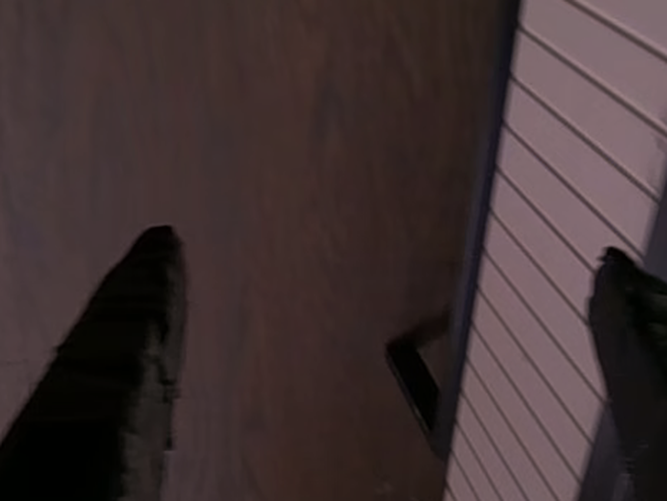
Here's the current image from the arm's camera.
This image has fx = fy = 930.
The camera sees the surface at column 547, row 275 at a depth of 36.6 centimeters.
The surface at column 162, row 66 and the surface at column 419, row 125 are 15.0 centimeters apart.
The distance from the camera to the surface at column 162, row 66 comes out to 47.9 centimeters.
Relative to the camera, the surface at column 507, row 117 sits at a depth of 39.2 centimeters.
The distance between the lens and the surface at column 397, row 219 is 56.5 centimeters.
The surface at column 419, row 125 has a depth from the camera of 53.7 centimeters.
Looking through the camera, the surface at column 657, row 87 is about 29.0 centimeters away.
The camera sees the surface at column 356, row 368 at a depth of 61.5 centimeters.
